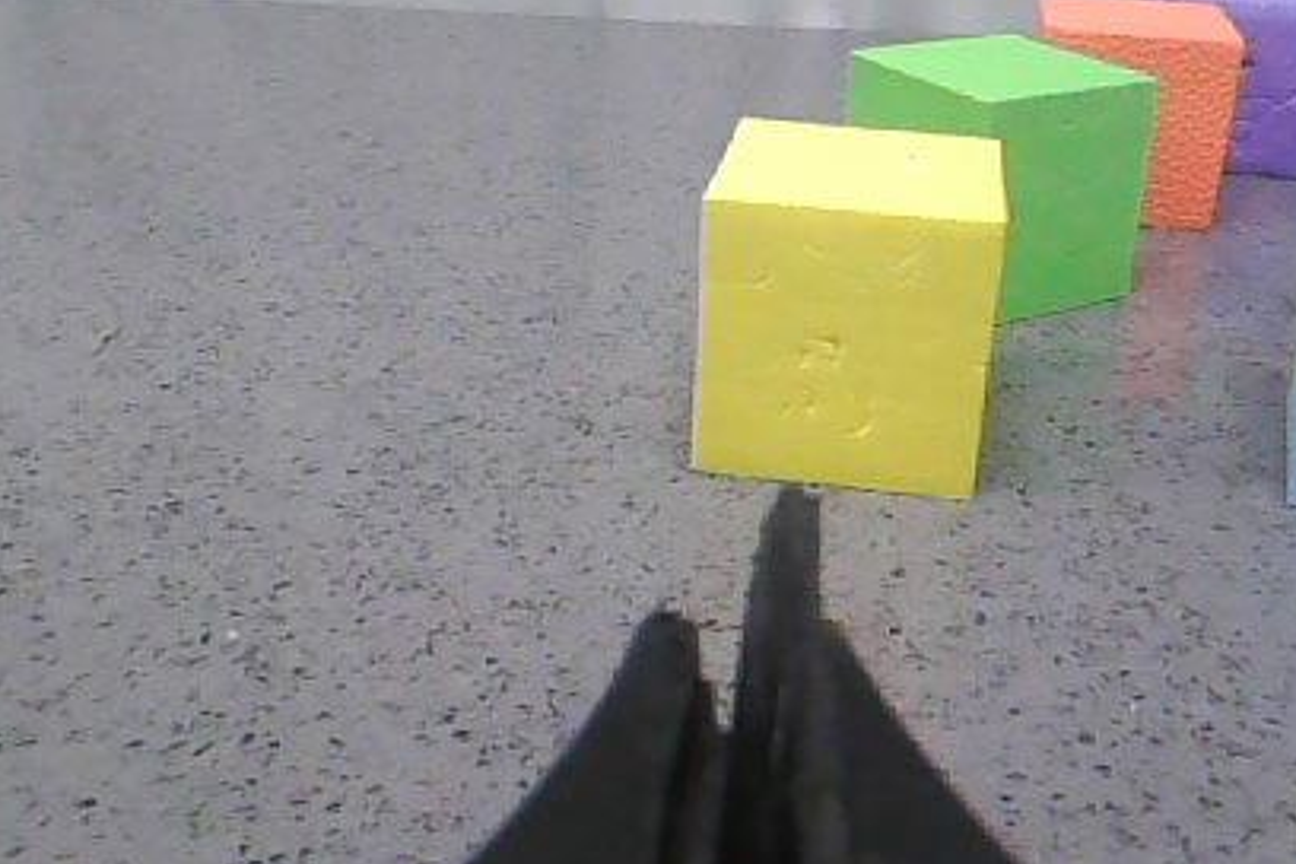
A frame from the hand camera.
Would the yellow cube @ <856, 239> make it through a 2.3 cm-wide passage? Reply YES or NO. NO
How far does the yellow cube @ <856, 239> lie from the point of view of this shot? 30.6 cm
